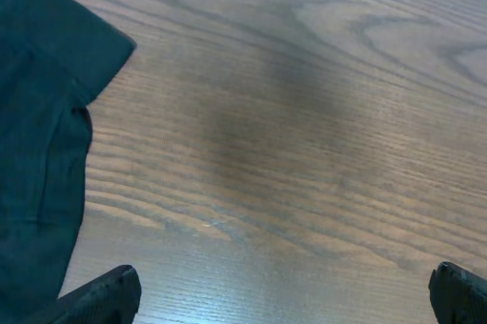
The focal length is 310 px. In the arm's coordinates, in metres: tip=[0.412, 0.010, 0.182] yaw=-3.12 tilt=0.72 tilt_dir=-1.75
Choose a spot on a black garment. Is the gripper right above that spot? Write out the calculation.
Black garment: pixel (53, 52)
Spot straight below the gripper: (248, 259)
Error right in the image ≈ -0.192 m
Error up in the image ≈ 0.187 m
Image right, in the arm's axes = (cos(yaw), sin(yaw)) = (cos(-3.12), sin(-3.12)) = (-1.000, -0.022)
Image up, in the arm's axes = (-sin(yaw), cos(yaw)) = (0.022, -1.000)
Move = error right · image right + error up · image up = -0.192 · (-1.000, -0.022) + 0.187 · (0.022, -1.000) = (0.196, -0.183) m
Goal = tip + move = (0.412, 0.010) + (0.196, -0.183) = (0.608, -0.173) m
Distance to move = √(0.196² + (-0.183)²) = 0.268 m
Lined up (within 0.02 m)? 0.268 ≥ 0.02, so no
